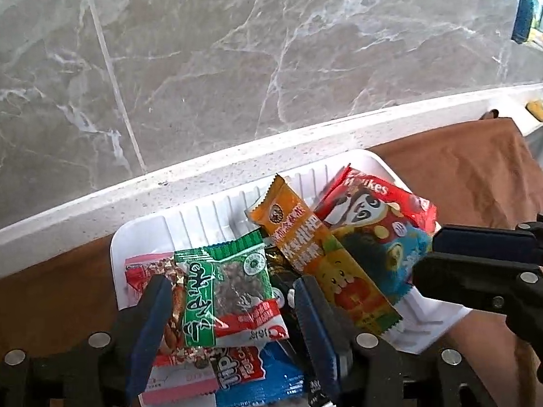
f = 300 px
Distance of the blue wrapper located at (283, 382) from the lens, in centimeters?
16.3 cm
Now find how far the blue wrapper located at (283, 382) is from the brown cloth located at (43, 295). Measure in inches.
8.6 in
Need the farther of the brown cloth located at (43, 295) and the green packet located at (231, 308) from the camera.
The brown cloth
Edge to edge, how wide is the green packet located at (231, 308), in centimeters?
5.4 cm
